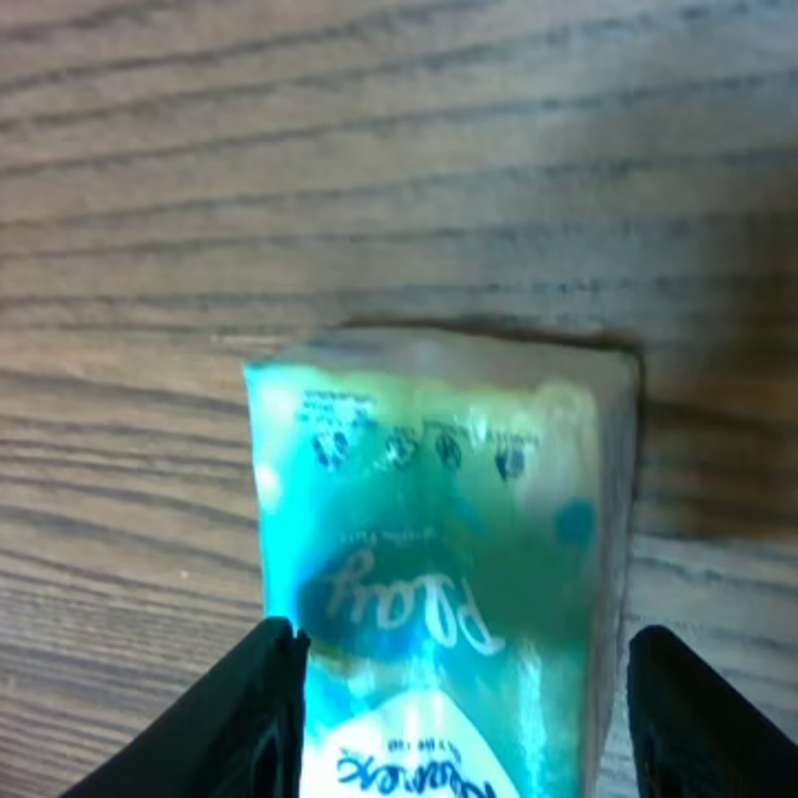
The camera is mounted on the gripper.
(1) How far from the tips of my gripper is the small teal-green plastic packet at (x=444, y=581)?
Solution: About 16 millimeters.
